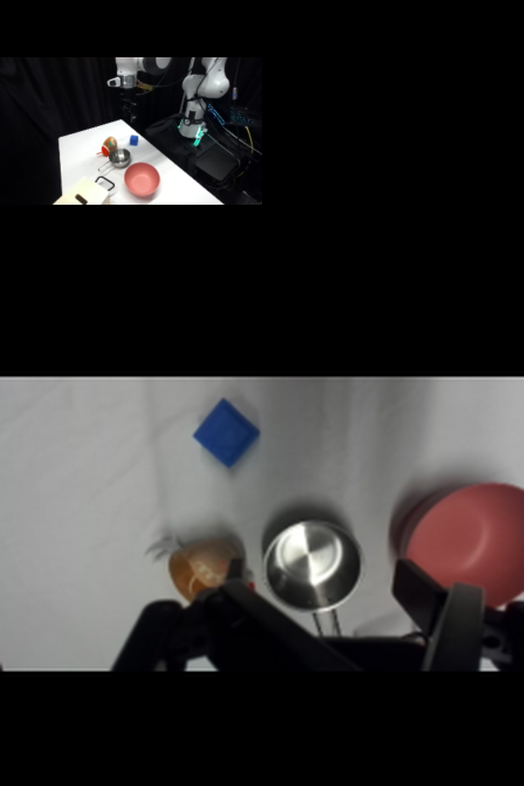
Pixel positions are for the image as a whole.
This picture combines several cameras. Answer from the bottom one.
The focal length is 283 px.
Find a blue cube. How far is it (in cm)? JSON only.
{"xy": [225, 431], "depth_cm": 32.6}
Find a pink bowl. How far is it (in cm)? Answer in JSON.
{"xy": [468, 543], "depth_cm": 40.2}
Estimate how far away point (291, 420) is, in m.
0.366
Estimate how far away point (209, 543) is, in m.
0.362
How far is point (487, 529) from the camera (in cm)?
39.1
